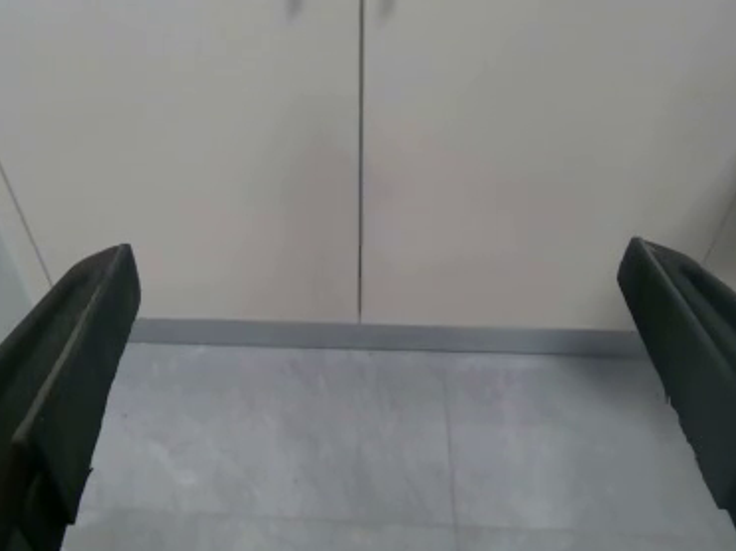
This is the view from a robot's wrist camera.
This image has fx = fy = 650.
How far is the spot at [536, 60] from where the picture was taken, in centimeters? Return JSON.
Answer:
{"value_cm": 63}
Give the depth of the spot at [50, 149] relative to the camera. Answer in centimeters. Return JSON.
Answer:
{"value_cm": 70}
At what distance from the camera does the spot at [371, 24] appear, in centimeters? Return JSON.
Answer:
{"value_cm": 61}
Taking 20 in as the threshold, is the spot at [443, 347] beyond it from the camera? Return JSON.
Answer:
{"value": true}
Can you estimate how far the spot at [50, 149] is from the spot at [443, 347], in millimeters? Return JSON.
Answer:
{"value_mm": 609}
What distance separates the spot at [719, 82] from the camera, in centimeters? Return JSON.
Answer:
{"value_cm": 65}
